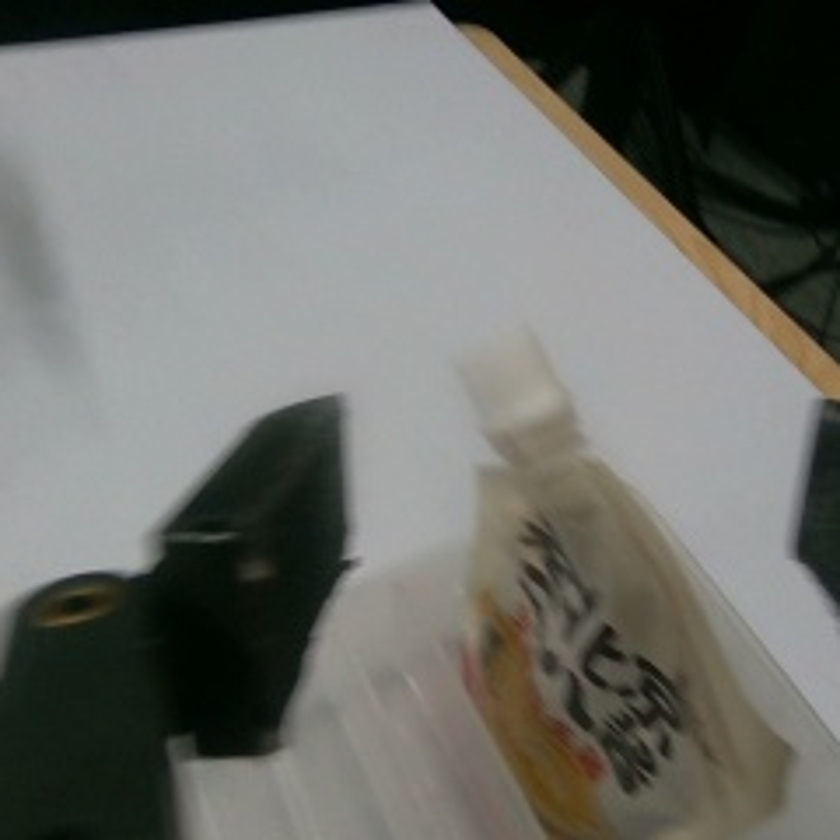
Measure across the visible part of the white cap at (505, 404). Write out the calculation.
True size ≈ 1.7 cm
Opposite edges: (476, 416), (558, 385)
Apparent size = √((558 - 476)² + (416 - 385)²) = 88 px
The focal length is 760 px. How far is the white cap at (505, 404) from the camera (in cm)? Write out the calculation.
Distance = focal length · true size / apparent size = 760 · 1.7 / 88 = 14.7 cm
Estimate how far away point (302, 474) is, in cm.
8.1
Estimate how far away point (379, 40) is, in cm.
57.6
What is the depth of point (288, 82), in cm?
52.5
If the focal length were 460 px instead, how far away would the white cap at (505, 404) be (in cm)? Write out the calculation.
Distance = focal length · true size / apparent size = 460 · 1.7 / 88 = 8.9 cm
